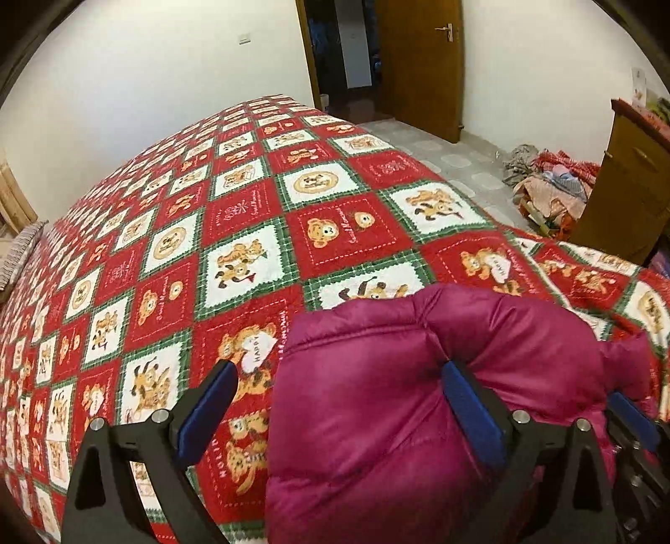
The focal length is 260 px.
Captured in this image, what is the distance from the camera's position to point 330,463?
3.41 inches

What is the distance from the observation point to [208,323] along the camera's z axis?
161 millimetres

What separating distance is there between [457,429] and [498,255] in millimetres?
119

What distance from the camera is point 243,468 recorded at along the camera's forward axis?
104mm

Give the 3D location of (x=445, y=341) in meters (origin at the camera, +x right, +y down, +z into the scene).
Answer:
(0.049, 0.024, 0.109)

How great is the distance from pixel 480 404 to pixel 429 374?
3.4 cm

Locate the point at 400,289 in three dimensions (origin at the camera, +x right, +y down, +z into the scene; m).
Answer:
(0.036, 0.001, 0.149)

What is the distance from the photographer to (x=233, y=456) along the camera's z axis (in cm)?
10.8

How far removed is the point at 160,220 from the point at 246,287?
206 millimetres

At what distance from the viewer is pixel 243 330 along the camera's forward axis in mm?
154

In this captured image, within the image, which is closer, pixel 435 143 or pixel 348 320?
pixel 348 320

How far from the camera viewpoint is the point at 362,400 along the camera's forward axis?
3.95 inches

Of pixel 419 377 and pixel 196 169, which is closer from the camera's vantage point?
pixel 419 377

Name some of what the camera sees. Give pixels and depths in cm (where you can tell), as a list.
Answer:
- magenta puffer jacket [377, 397]: 10.1 cm
- open wooden door [423, 62]
- red patterned bedspread [189, 234]: 22.8 cm

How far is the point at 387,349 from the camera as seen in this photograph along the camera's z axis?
0.358 feet

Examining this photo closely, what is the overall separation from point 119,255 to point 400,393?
0.354 metres

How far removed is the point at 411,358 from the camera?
10.7 cm

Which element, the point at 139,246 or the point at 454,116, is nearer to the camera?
the point at 139,246
